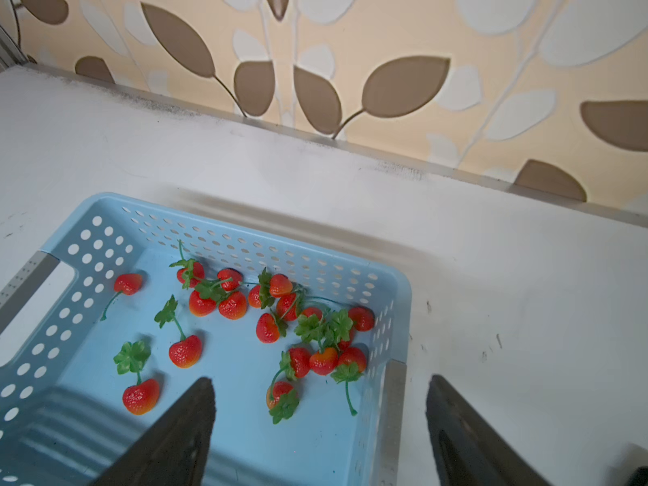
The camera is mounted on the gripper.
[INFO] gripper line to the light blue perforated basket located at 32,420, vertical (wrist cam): Down by 15 centimeters.
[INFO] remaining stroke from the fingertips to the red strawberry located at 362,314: 15 centimeters.
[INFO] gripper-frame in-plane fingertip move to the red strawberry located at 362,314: Right by 5 centimeters and down by 9 centimeters.
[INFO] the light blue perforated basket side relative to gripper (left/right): Left.
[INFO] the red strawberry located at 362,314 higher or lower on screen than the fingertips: Higher.
